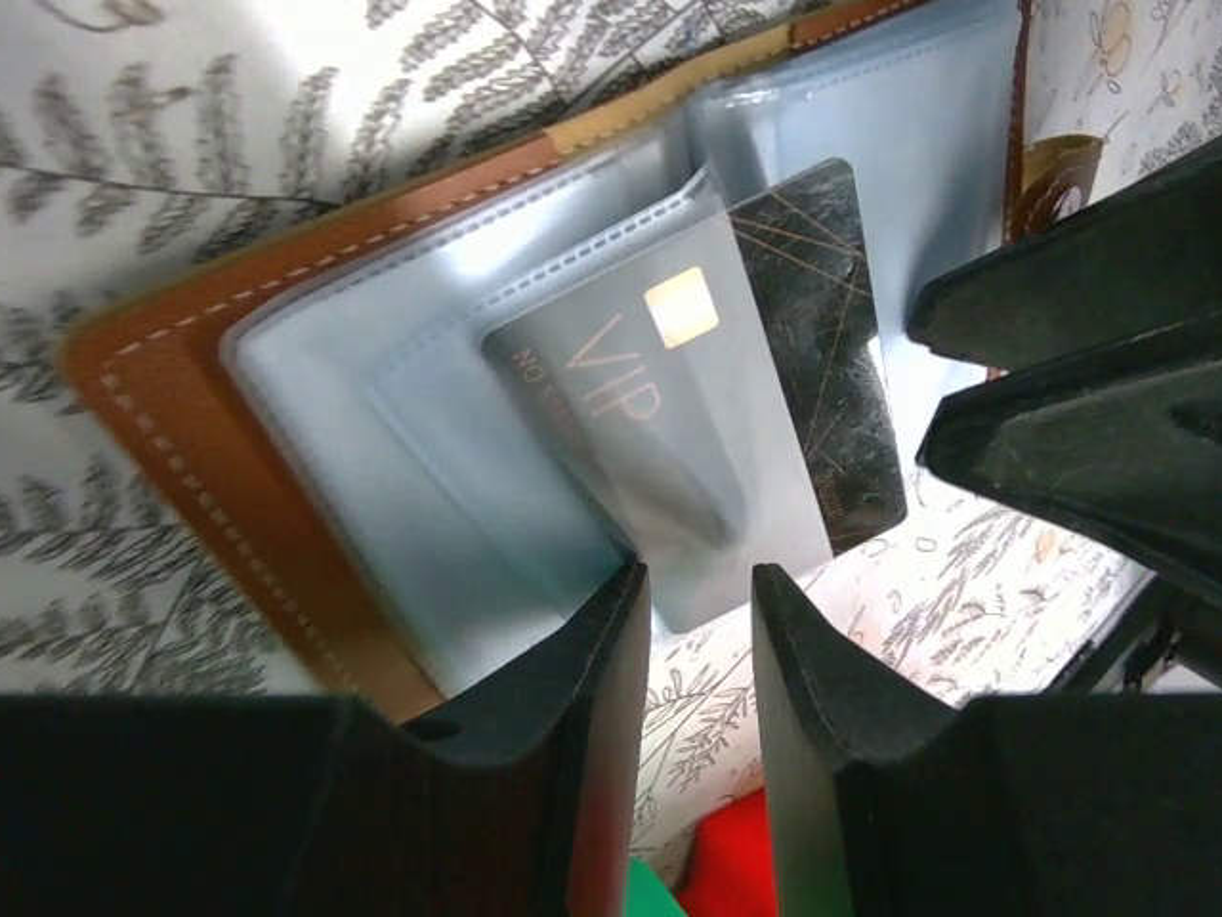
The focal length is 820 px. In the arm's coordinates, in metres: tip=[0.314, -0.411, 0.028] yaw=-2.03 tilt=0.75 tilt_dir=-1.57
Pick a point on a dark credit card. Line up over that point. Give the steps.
Dark credit card: pixel (692, 383)
Going straight down, the gripper lands at: (702, 570)
Gap right in the image: about -0.004 m
Gap up in the image: about 0.040 m
Image right, in the arm's axes = (cos(yaw), sin(yaw)) = (cos(-2.03), sin(-2.03)) = (-0.443, -0.896)
Image up, in the arm's axes = (-sin(yaw), cos(yaw)) = (0.896, -0.443)
Move = gap right * image right + gap up * image up = -0.004 * (-0.443, -0.896) + 0.040 * (0.896, -0.443) = (0.038, -0.014) m
Goal = tip + move = (0.314, -0.411) + (0.038, -0.014) = (0.352, -0.425) m
Distance to move = sqrt(0.038^2 + (-0.014)^2) = 0.040 m
Lined up to begin with (within 0.02 m)? 0.040 >= 0.02, so no
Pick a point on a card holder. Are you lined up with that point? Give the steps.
Card holder: pixel (283, 497)
Going straight down, the gripper lands at: (702, 570)
Gap right in the image: about -0.061 m
Gap up in the image: about 0.037 m
Image right, in the arm's axes = (cos(yaw), sin(yaw)) = (cos(-2.03), sin(-2.03)) = (-0.443, -0.896)
Image up, in the arm's axes = (-sin(yaw), cos(yaw)) = (0.896, -0.443)
Move = gap right * image right + gap up * image up = -0.061 * (-0.443, -0.896) + 0.037 * (0.896, -0.443) = (0.060, 0.038) m
Goal = tip + move = (0.314, -0.411) + (0.060, 0.038) = (0.374, -0.373) m
Distance to move = sqrt(0.060^2 + 0.038^2) = 0.071 m
Lined up (within 0.02 m)? 0.071 >= 0.02, so no
